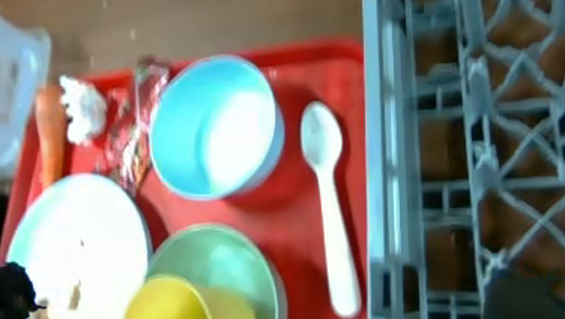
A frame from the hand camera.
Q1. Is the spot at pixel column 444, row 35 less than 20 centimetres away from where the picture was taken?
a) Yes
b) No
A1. b) No

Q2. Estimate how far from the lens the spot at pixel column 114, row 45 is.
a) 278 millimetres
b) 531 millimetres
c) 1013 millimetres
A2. b) 531 millimetres

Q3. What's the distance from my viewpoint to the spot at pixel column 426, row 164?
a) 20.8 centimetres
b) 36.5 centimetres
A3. b) 36.5 centimetres

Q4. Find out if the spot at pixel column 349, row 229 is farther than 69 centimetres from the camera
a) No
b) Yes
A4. a) No

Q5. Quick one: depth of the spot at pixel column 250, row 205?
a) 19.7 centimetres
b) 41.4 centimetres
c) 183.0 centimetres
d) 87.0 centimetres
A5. b) 41.4 centimetres

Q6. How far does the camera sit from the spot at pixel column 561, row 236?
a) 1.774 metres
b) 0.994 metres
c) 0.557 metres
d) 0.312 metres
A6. d) 0.312 metres

